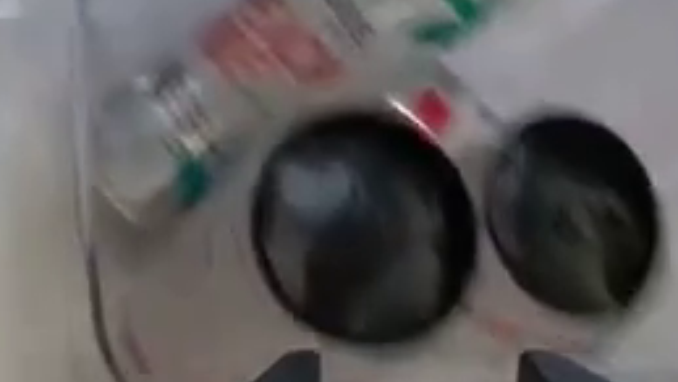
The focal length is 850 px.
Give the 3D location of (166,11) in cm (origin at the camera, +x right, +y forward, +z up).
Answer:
(-7.2, 36.1, 7.5)

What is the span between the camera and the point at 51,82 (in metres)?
0.331

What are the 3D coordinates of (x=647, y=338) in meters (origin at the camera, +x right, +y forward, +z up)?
(0.157, 0.424, -0.075)

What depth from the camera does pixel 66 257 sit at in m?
0.315

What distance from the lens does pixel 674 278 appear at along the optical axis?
1.455 ft

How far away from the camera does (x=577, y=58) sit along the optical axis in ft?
1.498

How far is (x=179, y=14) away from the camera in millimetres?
363

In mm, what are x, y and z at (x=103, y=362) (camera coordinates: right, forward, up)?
(-87, 309, -63)

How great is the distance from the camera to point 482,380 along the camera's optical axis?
37.6cm

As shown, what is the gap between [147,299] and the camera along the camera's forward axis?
12.71 inches

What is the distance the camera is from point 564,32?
45.8 cm

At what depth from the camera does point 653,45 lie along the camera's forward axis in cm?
48.5
